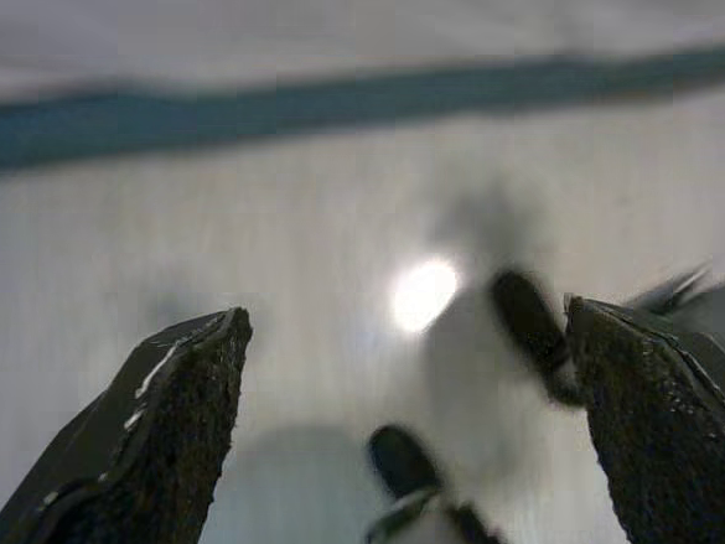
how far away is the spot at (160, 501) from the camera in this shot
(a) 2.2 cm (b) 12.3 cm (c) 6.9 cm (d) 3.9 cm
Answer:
(c) 6.9 cm
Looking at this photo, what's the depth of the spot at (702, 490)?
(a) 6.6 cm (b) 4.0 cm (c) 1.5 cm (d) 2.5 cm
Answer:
(a) 6.6 cm
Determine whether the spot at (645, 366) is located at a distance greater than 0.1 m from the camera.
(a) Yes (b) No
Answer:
(b) No
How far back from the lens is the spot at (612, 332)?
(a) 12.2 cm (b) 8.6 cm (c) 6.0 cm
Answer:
(b) 8.6 cm
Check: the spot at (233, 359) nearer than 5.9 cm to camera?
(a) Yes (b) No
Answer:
(b) No
